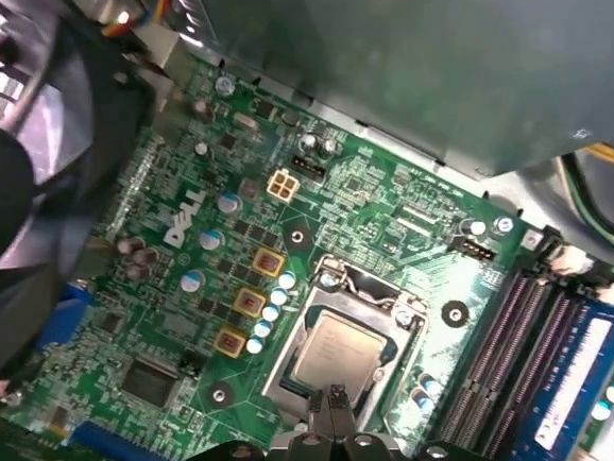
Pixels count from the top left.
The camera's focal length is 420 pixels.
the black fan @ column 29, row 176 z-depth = 0.091 meters
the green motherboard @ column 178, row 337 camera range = 0.176 meters
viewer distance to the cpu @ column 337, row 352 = 0.172 meters
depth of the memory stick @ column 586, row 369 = 0.156 meters
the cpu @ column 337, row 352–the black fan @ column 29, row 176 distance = 0.125 meters
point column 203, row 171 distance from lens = 0.179 meters
